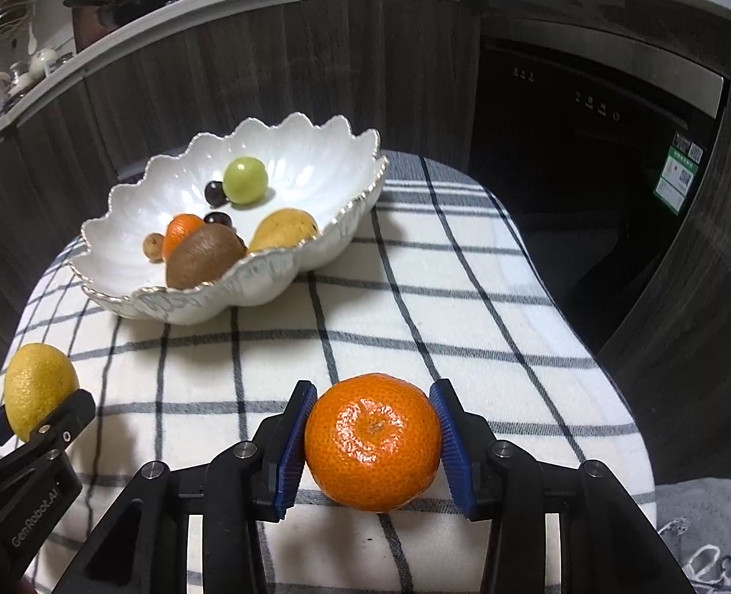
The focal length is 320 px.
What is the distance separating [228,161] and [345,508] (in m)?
0.362

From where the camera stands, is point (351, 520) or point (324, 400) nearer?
point (324, 400)

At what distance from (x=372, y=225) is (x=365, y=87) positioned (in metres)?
0.566

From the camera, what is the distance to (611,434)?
0.452ft

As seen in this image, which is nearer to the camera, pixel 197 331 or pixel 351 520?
pixel 351 520

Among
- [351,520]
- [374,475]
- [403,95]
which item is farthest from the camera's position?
[403,95]

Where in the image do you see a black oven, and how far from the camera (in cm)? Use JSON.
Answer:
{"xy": [603, 163], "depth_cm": 32.6}

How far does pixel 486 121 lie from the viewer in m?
0.637

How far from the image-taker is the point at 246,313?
22.2 cm

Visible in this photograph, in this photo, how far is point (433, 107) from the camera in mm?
698

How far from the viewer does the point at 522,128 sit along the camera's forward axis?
1.662 ft

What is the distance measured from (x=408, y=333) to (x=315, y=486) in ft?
0.354

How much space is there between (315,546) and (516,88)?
70.5cm

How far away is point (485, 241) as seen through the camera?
261 mm

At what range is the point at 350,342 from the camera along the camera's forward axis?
20.0 centimetres

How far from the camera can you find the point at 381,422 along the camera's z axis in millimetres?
88

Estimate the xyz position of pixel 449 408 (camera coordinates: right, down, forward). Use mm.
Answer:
(26, 35, 95)

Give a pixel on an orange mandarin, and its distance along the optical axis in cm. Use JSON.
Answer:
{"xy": [374, 440], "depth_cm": 8.5}

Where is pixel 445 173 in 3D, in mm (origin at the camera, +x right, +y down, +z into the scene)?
(93, -145, 351)

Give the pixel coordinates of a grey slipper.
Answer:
[708, 535]
